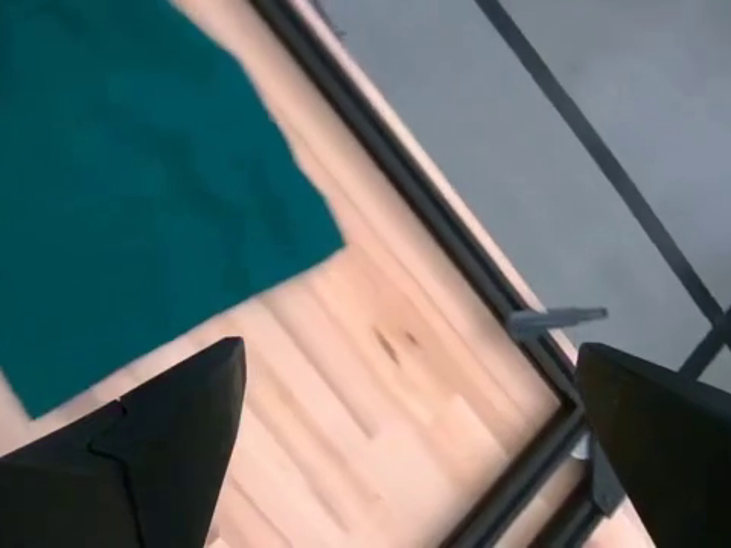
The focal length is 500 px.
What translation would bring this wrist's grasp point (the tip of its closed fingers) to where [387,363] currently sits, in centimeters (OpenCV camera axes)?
(0.7, 4.6, 25.6)

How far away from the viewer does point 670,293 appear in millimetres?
1561

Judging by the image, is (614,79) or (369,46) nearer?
(369,46)

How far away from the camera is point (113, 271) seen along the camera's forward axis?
0.314 m

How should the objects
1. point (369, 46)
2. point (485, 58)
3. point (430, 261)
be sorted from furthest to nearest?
point (485, 58) > point (369, 46) > point (430, 261)

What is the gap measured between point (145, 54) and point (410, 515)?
0.369 meters

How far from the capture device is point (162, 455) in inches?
2.64

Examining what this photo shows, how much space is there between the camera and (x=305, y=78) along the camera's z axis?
0.374 metres

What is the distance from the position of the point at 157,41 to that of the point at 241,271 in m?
0.165

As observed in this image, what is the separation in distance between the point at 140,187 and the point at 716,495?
33.4cm

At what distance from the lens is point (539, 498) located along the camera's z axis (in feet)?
1.248

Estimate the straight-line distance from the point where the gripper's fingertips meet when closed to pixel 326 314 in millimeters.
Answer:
249

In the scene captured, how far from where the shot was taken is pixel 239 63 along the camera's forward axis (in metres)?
0.355

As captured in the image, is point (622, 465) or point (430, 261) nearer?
point (622, 465)

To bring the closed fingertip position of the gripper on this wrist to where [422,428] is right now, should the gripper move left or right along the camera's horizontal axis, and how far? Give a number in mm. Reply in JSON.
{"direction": "right", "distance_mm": 33}

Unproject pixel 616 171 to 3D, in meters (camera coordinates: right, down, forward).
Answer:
(0.788, -0.323, 1.561)

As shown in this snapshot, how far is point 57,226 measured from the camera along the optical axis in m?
0.308

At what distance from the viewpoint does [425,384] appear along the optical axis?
0.371m

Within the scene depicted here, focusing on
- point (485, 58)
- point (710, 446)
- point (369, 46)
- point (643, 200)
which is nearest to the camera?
point (710, 446)

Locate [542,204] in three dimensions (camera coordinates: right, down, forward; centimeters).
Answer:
(52.1, -20.3, 146.1)

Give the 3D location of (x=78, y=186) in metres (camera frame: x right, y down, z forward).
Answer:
(-0.183, -0.056, 0.314)

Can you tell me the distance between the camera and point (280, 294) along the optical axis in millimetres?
347

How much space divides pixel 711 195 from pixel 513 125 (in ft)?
2.562

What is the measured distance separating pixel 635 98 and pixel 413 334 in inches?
64.45

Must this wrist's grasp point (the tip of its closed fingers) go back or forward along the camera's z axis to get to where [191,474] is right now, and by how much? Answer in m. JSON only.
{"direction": "back", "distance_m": 0.032}

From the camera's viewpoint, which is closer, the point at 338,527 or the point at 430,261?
the point at 338,527

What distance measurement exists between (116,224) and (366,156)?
0.599ft
